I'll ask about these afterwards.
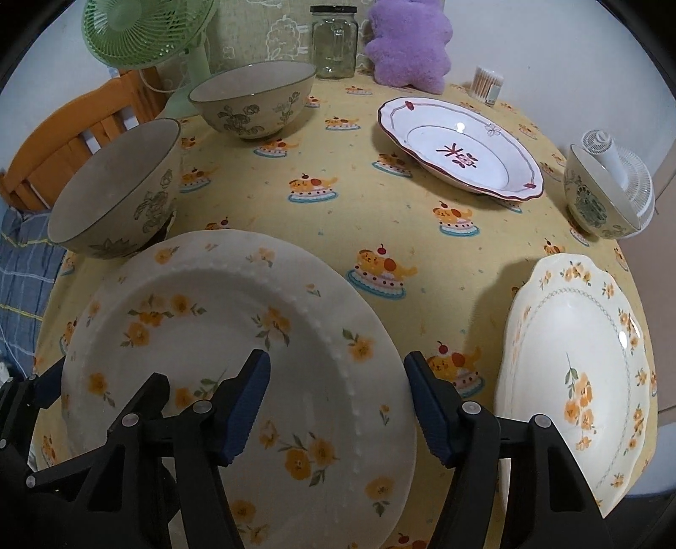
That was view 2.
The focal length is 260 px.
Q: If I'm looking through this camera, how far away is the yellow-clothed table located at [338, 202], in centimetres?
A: I'd say 19cm.
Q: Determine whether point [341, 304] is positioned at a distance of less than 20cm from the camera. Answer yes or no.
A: Yes.
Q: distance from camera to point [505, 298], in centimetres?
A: Approximately 16cm.
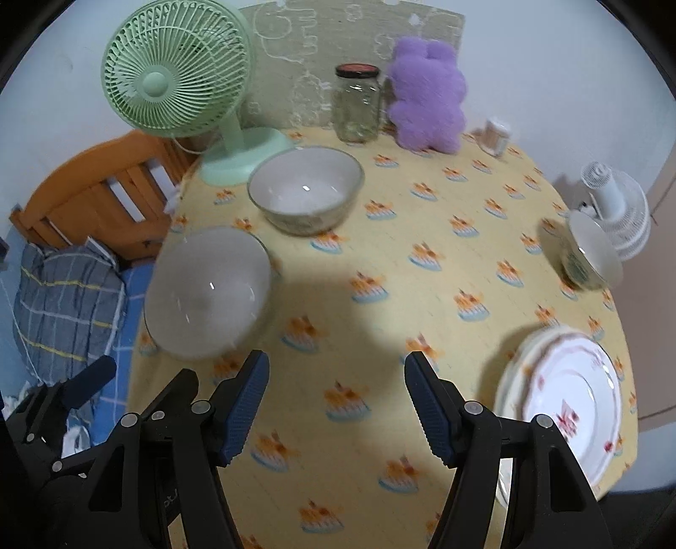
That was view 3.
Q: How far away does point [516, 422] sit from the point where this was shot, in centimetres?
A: Looks like 6cm.
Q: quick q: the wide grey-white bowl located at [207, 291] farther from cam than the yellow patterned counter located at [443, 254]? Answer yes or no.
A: No.
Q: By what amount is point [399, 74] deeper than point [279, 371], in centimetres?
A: Looks like 8cm.
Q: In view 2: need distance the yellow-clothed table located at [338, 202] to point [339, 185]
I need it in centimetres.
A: Somewhere around 2cm.
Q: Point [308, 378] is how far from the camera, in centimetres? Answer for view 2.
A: I'd say 11cm.
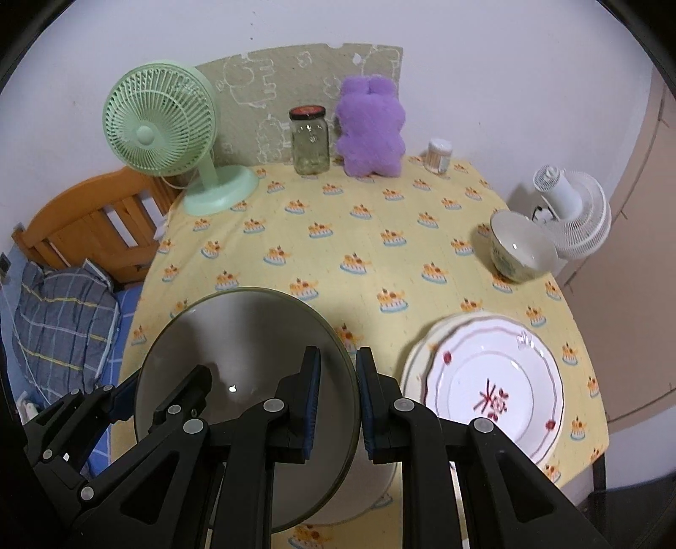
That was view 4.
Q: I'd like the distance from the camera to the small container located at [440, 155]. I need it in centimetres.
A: Roughly 48cm.
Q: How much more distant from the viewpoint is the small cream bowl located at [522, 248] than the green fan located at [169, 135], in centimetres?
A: About 7cm.
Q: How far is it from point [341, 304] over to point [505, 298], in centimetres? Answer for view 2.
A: roughly 12cm
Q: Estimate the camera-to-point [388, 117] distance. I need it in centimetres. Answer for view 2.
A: Close to 20cm.
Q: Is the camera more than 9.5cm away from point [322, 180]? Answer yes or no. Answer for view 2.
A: Yes.
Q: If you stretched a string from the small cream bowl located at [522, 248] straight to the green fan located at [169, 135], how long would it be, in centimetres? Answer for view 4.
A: It's about 57cm.
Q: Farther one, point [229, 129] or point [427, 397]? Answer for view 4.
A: That would be point [229, 129].
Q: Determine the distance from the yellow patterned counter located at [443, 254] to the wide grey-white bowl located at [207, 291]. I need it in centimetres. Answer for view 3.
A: ~26cm
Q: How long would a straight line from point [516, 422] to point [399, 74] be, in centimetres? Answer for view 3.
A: Approximately 47cm.
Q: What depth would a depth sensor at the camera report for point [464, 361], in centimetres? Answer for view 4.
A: The camera is 25cm from point [464, 361].
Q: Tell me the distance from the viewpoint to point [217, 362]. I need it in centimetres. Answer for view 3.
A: Its depth is about 23cm.
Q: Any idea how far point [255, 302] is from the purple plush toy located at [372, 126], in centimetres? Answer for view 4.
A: Around 44cm, point to point.
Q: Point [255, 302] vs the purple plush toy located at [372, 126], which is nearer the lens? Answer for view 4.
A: Closer: point [255, 302]
